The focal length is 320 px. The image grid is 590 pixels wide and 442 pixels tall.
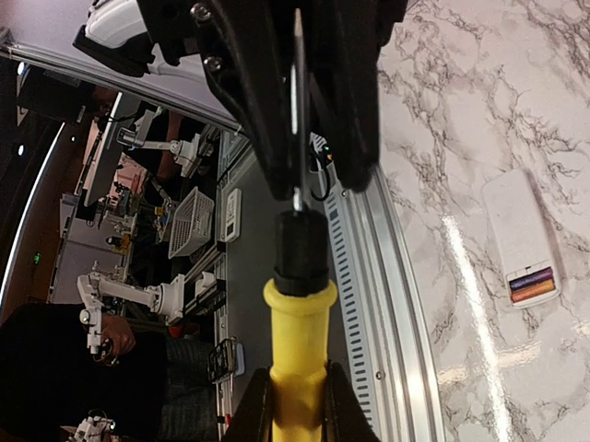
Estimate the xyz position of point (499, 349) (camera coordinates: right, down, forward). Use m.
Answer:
(0.205, 0.127, 0.244)

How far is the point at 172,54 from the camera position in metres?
0.12

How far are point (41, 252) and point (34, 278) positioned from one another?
0.36m

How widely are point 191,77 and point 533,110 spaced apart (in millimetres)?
433

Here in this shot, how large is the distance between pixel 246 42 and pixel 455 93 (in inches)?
15.64

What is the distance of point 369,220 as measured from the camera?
441 millimetres

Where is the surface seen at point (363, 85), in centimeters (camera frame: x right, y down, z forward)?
(1.6, -2.8, 6.2)

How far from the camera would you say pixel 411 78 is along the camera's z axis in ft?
1.41

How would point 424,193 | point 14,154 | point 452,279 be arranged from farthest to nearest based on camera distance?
point 14,154 → point 424,193 → point 452,279

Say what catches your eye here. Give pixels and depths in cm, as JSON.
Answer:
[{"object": "batteries", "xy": [535, 284], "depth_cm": 22.4}, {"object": "screwdriver", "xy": [297, 313], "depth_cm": 7.6}]

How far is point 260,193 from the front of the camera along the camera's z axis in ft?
2.44

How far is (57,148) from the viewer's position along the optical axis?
3.79 meters

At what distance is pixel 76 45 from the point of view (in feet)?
0.97

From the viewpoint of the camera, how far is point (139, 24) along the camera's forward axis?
26.6 cm

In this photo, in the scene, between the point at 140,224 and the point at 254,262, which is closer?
the point at 254,262

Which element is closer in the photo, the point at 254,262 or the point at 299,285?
the point at 299,285

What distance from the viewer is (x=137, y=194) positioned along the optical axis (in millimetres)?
3267

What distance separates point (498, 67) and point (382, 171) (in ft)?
0.73
